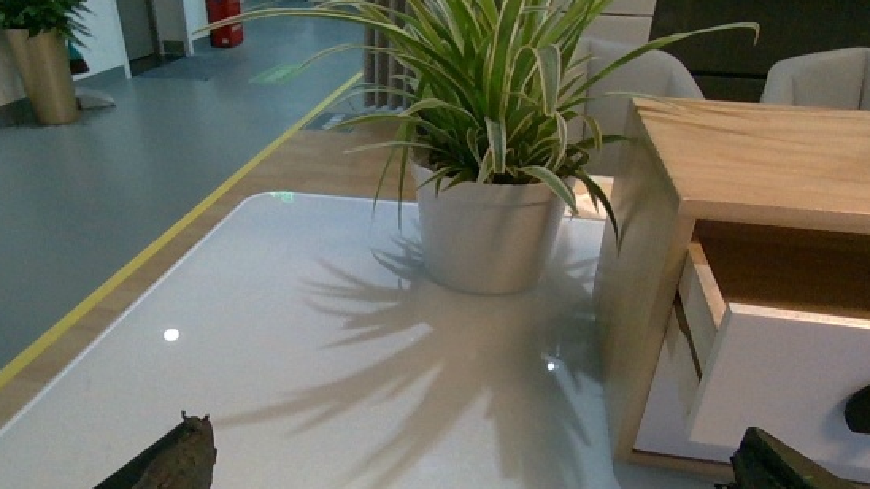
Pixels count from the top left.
The separation between the fingertips and the drawer at (x=789, y=318) measures 24 cm.
